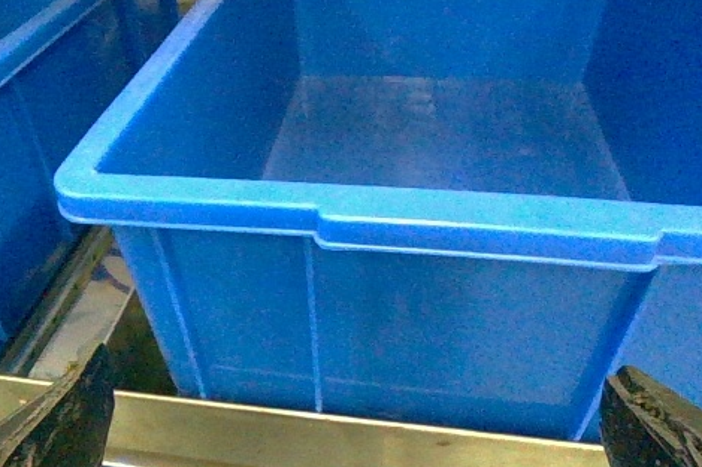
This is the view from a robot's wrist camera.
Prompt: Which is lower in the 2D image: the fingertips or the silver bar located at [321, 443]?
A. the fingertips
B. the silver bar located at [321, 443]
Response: B.

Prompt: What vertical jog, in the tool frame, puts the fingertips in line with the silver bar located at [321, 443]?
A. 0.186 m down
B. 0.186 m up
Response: A.

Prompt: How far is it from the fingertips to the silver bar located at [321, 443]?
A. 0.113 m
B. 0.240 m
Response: B.

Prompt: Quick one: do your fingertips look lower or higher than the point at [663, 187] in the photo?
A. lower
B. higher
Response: A.

